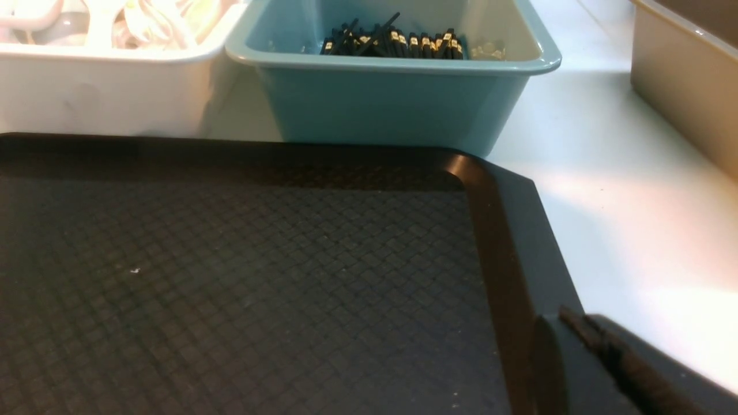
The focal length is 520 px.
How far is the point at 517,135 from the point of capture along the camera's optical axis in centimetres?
45.9

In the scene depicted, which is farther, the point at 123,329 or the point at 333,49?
the point at 333,49

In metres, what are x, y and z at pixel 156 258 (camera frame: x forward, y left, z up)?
(0.312, 0.133, -0.025)

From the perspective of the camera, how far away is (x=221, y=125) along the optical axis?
1.451 ft

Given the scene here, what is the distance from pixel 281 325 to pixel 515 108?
0.331m

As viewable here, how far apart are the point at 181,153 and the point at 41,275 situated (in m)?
0.131

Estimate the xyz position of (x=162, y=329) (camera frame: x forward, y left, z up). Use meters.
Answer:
(0.271, 0.112, -0.058)

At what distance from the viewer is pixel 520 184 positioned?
341 mm

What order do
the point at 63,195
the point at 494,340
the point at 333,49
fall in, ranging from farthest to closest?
the point at 333,49
the point at 63,195
the point at 494,340

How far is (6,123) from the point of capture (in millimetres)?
406

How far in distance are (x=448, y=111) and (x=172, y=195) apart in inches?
7.99

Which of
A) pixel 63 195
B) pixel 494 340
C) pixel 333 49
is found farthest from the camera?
pixel 333 49

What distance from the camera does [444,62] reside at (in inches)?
13.60

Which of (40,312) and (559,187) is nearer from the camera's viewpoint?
(40,312)

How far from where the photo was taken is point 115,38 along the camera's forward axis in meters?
0.406

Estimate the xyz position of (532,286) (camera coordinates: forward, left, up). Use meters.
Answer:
(0.268, -0.078, -0.035)

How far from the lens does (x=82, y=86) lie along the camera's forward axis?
1.215ft

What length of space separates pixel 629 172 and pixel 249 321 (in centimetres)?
31.6

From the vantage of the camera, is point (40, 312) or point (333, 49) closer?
point (40, 312)

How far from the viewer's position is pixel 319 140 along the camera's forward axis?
40.8cm

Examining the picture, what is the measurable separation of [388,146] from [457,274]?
0.458 ft

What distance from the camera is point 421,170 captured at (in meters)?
0.388

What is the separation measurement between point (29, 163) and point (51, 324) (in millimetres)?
175
